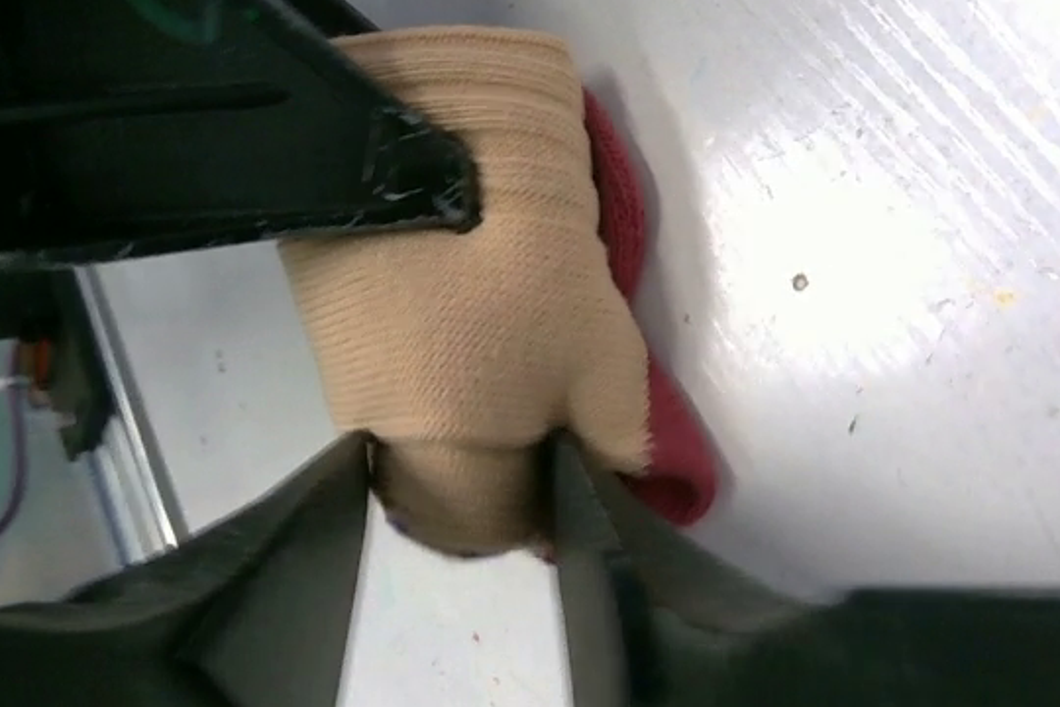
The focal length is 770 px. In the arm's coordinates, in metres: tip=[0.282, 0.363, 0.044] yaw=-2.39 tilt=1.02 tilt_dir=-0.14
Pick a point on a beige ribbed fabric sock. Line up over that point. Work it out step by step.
Beige ribbed fabric sock: at (481, 340)
Where the gripper would land: (459, 453)
Gap right in the picture ≈ 0.015 m
Gap up in the picture ≈ 0.023 m
Picture right, in the arm's axes = (cos(yaw), sin(yaw)) = (cos(-2.39), sin(-2.39)) = (-0.731, -0.683)
Picture up, in the arm's axes = (-sin(yaw), cos(yaw)) = (0.683, -0.731)
Move = gap right * picture right + gap up * picture up = 0.015 * (-0.731, -0.683) + 0.023 * (0.683, -0.731) = (0.005, -0.027) m
Goal = tip + move = (0.282, 0.363) + (0.005, -0.027) = (0.287, 0.336) m
Distance to move = sqrt(0.005^2 + (-0.027)^2) = 0.027 m
Lined up to begin with (within 0.02 m)? 0.027 >= 0.02, so no
